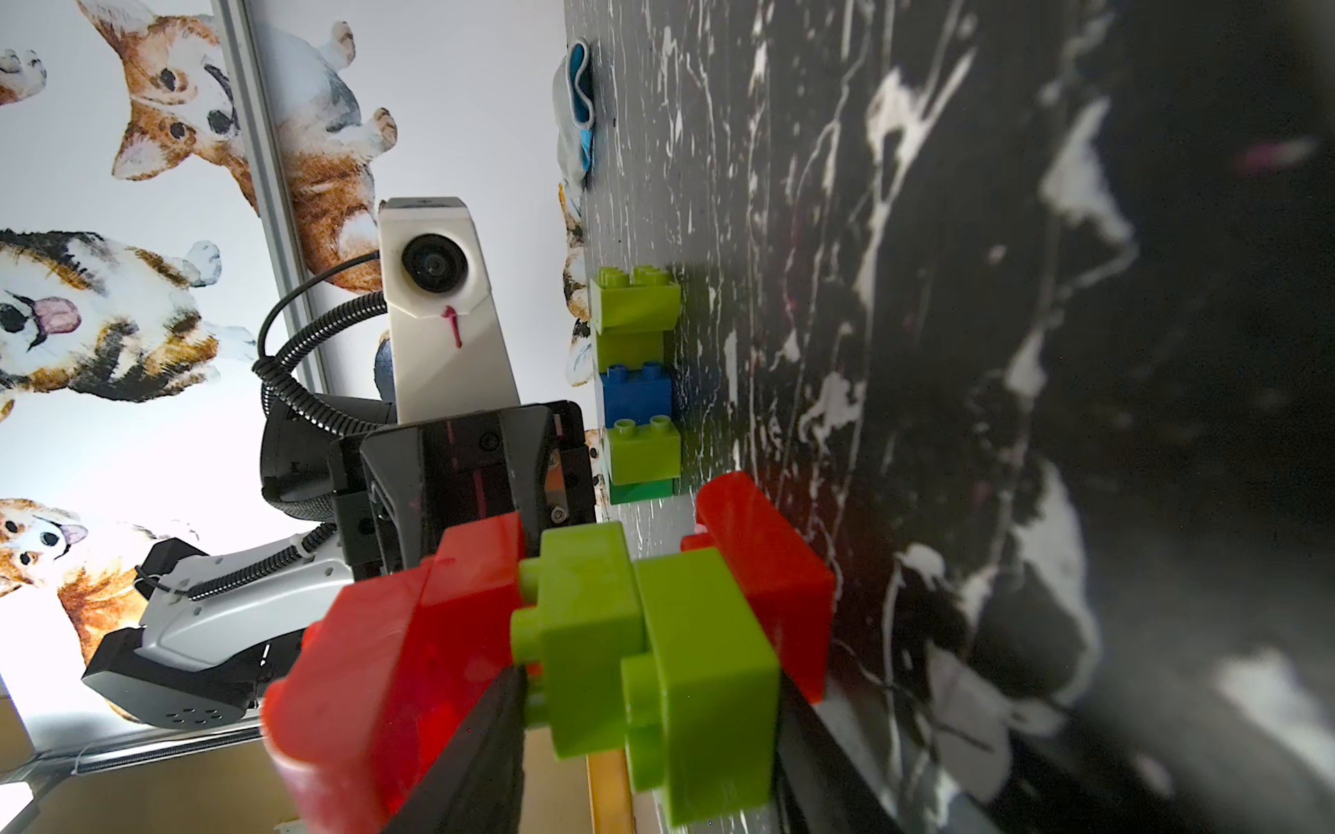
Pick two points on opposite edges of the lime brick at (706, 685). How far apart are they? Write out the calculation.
Real span ≈ 2.3 cm
Endpoints: (623, 691), (779, 681)
Apparent span = √((779 - 623)² + (691 - 681)²) = 156 px
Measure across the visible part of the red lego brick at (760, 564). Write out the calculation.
Real span ≈ 4.1 cm
Endpoints: (700, 490), (828, 646)
Apparent span = √((828 - 700)² + (646 - 490)²) = 202 px
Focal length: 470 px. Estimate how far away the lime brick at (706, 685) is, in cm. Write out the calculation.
Distance = focal length · real span / apparent span = 470 · 2.3 / 156 = 6.9 cm
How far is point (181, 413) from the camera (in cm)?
70.9
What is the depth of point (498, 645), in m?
0.093
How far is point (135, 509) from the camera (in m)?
0.727
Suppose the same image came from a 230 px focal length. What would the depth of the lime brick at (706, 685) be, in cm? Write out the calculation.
Distance = focal length · real span / apparent span = 230 · 2.3 / 156 = 3.4 cm
